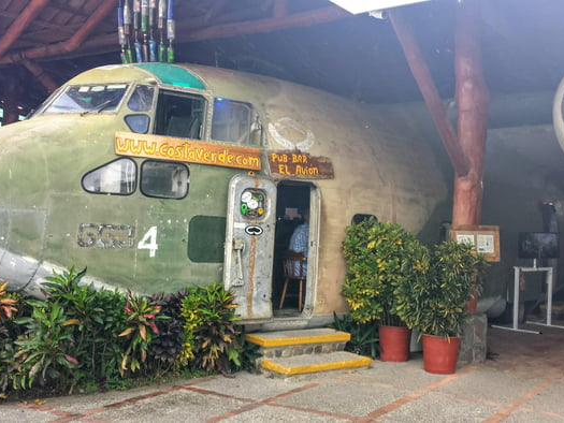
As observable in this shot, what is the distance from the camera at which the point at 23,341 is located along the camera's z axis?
20.1 ft

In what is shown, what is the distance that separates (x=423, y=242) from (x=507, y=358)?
2.21 metres

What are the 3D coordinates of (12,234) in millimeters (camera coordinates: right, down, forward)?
(-2899, 249, 6534)

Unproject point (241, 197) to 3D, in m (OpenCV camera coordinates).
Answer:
(-0.53, -0.19, 7.78)

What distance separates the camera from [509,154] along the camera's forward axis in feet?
38.9

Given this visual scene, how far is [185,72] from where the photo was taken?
8074mm

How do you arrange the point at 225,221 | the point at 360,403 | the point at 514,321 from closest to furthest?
1. the point at 360,403
2. the point at 225,221
3. the point at 514,321

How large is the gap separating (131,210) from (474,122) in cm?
496

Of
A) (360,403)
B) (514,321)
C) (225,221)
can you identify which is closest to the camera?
(360,403)

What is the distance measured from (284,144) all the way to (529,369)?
4.67 metres

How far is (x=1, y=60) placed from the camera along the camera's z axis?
41.9ft

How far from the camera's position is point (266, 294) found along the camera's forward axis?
26.0ft

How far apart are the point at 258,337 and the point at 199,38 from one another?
604 cm

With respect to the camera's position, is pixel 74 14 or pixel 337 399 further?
pixel 74 14

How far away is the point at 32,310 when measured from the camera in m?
6.78

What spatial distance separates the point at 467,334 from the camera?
857 cm

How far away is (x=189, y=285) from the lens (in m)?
7.47

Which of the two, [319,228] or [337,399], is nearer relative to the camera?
[337,399]

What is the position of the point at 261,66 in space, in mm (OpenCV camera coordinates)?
(-372, -2678, 10957)

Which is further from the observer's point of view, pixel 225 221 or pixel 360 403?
pixel 225 221

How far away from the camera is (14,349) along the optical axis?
6298 millimetres

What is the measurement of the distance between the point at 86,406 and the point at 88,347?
0.77 m

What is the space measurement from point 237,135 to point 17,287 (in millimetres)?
3297
